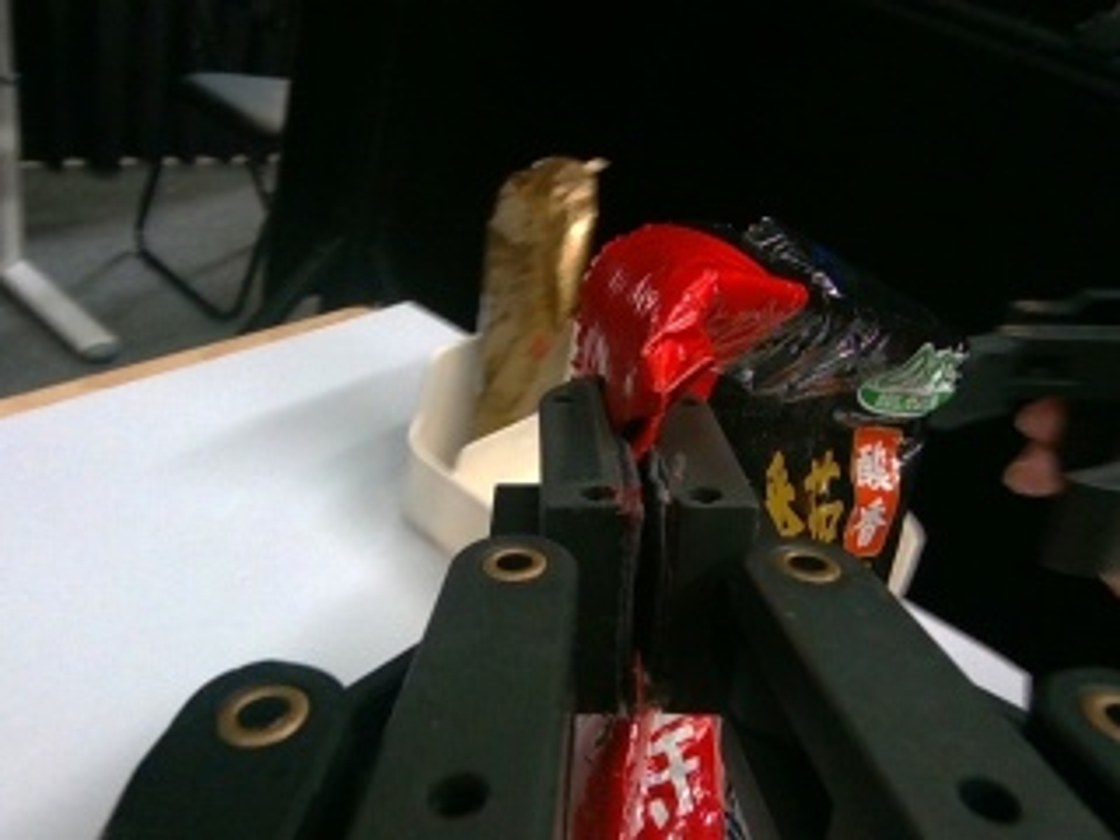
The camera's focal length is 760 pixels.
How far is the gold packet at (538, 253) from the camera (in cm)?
37.9
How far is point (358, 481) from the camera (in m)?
0.416
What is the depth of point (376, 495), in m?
0.412
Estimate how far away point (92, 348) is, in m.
1.433
